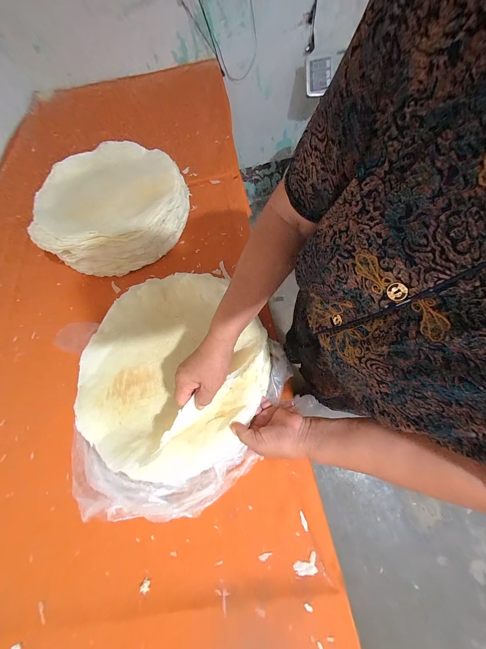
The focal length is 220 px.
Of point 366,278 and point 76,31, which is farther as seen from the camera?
point 76,31

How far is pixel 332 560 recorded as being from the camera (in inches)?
11.63

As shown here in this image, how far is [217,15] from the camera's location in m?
0.627

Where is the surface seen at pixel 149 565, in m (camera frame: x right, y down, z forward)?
(-0.135, 0.346, 0.315)

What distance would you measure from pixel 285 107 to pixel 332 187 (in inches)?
43.25

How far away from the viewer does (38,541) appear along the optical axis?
0.330 m

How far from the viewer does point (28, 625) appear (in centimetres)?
29.0

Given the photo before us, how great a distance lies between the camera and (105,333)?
0.416 metres

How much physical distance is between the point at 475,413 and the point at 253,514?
1.069ft

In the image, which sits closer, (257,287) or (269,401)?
(257,287)

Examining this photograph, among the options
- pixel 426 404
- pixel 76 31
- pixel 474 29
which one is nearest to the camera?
pixel 474 29

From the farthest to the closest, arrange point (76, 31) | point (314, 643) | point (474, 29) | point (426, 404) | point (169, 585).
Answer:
point (76, 31) → point (169, 585) → point (314, 643) → point (426, 404) → point (474, 29)

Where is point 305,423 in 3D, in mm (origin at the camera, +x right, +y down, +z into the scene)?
(85, 136, 299)

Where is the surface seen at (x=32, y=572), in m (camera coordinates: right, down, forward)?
(-0.302, 0.355, 0.313)

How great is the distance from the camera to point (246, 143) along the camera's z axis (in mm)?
1046

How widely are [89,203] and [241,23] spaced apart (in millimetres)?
755

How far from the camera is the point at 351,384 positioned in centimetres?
25.3

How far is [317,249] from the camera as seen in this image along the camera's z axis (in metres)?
0.235

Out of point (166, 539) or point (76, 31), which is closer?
point (166, 539)

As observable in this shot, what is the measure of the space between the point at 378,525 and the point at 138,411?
1104 mm

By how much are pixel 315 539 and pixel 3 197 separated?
1.021 metres

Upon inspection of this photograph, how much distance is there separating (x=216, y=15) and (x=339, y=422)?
3.567 ft

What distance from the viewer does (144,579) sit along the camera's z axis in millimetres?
307
